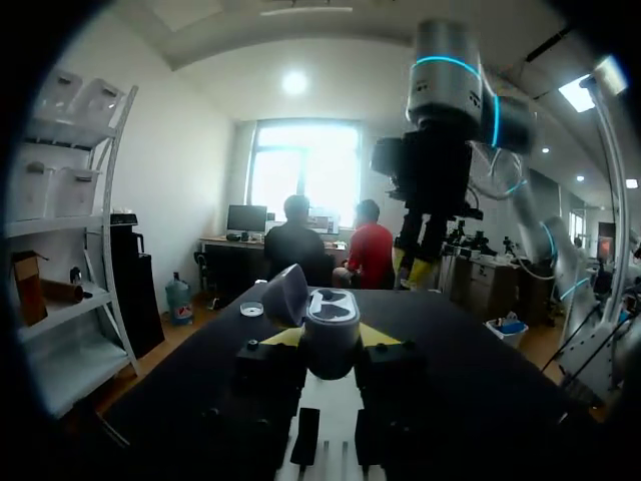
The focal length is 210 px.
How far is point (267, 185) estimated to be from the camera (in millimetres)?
2918

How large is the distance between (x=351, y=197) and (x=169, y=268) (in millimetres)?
2456

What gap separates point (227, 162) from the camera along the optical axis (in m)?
2.708

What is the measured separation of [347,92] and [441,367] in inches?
105.13

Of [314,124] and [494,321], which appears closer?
[494,321]

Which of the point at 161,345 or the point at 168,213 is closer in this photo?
the point at 161,345

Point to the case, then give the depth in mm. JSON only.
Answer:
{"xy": [331, 323], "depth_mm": 83}

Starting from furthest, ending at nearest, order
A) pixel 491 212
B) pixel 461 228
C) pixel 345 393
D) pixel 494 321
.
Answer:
pixel 491 212 → pixel 461 228 → pixel 494 321 → pixel 345 393

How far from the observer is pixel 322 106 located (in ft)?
7.814

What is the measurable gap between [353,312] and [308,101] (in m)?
2.886

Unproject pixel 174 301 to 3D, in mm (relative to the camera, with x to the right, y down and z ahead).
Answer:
(-1396, 503, 1471)

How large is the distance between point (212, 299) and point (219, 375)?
239.0cm

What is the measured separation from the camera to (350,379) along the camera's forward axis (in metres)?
0.265

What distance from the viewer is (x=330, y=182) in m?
2.874

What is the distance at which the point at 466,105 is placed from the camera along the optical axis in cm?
14.8

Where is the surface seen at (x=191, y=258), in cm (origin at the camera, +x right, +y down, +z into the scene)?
(-165.3, 15.3, 213.1)

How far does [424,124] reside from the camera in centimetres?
18.4

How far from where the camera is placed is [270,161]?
2.874 meters
